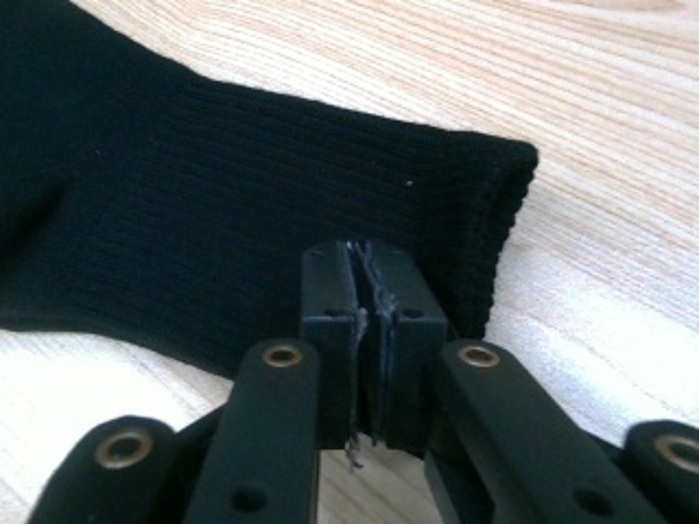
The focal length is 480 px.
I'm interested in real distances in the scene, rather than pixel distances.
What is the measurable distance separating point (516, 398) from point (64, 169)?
4.72 inches

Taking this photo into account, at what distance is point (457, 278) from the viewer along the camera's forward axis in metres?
0.091

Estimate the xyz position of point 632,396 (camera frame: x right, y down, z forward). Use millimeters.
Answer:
(63, 30, 112)

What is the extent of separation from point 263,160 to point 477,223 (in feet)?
0.170

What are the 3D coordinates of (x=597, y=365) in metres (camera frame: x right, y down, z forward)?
(0.056, 0.024, 0.114)

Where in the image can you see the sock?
[116, 197]

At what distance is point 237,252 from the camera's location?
3.99 inches

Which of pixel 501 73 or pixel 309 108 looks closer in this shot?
pixel 309 108

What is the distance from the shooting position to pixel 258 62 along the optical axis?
0.494 ft

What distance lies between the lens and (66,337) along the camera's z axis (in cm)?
11.4

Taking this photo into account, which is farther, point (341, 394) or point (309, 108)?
point (309, 108)

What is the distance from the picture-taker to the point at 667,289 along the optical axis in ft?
0.395

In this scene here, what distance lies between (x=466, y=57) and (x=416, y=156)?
0.200 ft

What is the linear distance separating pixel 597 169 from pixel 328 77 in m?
0.080

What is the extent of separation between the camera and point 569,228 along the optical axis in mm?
127

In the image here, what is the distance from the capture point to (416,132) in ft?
0.357

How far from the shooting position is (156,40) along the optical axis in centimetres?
15.6

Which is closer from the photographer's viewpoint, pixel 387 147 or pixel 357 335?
pixel 357 335
